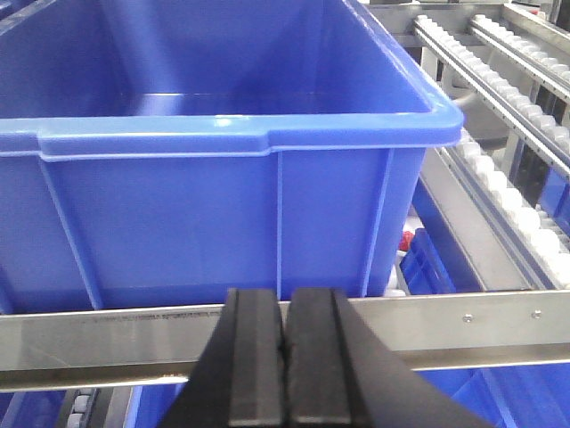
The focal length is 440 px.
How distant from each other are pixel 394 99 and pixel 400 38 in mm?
930

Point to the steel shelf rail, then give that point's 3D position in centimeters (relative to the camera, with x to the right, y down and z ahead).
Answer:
[107, 334], at (-13.5, 10.4, 33.9)

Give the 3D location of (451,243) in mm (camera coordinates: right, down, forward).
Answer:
(152, 40, 401)

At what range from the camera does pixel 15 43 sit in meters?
0.393

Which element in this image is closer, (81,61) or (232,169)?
(232,169)

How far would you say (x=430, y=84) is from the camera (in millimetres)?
298

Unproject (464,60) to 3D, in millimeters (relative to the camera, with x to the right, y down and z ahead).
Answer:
(359, -278, 885)

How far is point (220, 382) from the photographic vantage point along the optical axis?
7.8 cm

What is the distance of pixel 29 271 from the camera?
0.313 metres

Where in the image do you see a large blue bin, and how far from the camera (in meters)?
[223, 133], 0.242 meters

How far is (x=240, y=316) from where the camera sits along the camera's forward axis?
0.099m

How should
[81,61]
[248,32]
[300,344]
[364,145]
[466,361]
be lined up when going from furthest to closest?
[248,32], [81,61], [466,361], [364,145], [300,344]

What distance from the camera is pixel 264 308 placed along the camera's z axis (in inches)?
4.02

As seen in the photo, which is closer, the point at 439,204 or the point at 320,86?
the point at 439,204

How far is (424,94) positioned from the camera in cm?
28.5

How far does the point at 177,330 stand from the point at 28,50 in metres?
0.295

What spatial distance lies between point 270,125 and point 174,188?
2.98 inches

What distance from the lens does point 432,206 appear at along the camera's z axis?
1.454ft

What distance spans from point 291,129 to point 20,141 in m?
0.147
